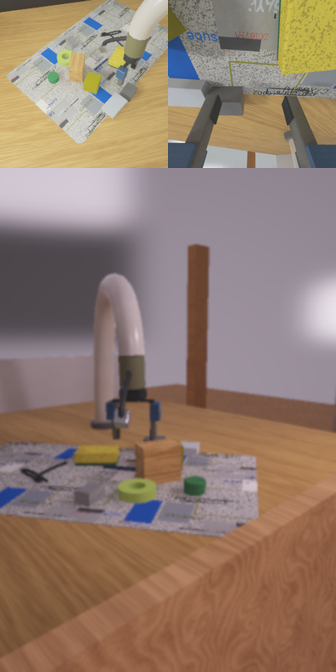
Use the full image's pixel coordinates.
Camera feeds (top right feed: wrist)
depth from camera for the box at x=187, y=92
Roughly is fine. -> about 14 centimetres
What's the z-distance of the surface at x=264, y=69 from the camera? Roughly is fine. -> about 13 centimetres
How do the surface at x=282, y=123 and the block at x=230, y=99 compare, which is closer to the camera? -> the block at x=230, y=99
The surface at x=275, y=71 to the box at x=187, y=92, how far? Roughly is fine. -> about 13 centimetres
